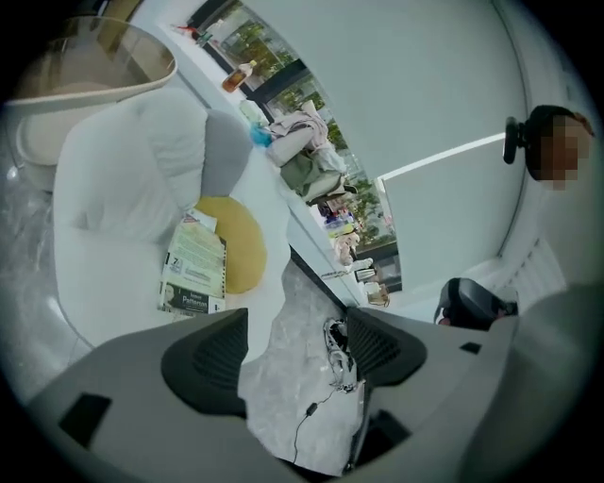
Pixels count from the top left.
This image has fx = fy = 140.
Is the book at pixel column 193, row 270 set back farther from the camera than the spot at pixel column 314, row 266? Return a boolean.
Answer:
False
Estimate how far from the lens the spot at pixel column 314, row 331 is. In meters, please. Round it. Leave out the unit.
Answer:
1.15
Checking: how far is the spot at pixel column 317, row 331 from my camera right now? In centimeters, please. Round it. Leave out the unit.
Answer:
118
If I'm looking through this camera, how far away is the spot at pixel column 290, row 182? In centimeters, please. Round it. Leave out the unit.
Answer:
69
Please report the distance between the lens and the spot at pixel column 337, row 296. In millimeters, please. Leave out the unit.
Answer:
1588
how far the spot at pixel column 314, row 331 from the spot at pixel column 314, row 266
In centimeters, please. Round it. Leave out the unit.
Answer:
60
